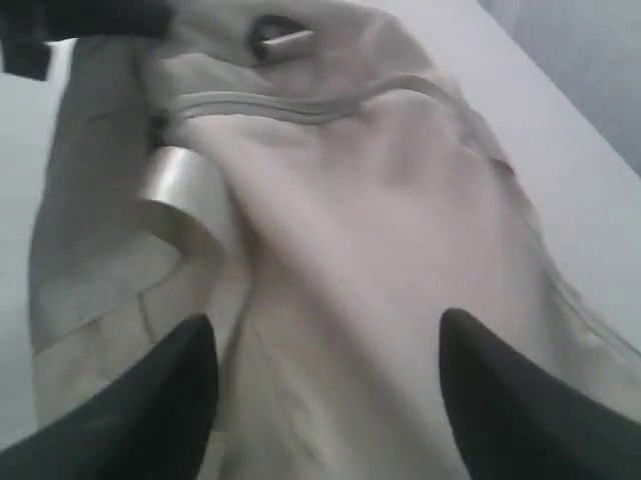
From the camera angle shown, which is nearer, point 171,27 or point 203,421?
point 203,421

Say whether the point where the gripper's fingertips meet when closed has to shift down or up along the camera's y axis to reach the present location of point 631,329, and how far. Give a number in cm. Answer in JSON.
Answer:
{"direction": "down", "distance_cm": 7.0}

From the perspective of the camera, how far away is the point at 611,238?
528 mm

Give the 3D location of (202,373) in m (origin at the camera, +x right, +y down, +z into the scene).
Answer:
(-0.025, 0.033, 0.107)

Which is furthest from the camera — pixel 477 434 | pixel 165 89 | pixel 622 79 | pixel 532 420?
pixel 622 79

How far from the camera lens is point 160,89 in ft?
0.950

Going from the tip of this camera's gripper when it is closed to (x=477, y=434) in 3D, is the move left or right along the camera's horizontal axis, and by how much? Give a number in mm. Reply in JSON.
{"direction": "right", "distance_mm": 29}

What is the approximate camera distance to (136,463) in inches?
2.90

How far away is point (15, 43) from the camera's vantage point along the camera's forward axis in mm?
261

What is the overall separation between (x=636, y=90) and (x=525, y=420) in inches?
27.74

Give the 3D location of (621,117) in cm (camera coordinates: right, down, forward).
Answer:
(40.2, -13.5, 66.5)

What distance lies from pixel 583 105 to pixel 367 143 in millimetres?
542

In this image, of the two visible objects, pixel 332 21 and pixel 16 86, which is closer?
pixel 332 21

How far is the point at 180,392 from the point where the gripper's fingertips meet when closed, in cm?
3.8

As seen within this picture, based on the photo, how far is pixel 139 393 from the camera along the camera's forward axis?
0.272 ft

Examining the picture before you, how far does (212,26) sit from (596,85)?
60.1 cm

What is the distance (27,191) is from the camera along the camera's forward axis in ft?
1.410

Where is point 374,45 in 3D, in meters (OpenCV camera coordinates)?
(0.037, -0.117, 0.334)

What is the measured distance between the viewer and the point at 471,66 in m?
0.668

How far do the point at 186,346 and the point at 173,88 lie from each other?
0.724 feet

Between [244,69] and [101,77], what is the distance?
92 mm

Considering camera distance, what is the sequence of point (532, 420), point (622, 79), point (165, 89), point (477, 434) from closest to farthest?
point (532, 420) < point (477, 434) < point (165, 89) < point (622, 79)

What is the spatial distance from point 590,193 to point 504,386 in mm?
556

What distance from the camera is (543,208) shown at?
1.768 ft

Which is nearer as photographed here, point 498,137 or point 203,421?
point 203,421

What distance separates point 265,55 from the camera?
31.2cm

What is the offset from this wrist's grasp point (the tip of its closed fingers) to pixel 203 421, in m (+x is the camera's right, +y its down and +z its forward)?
(-0.027, 0.010, -0.013)
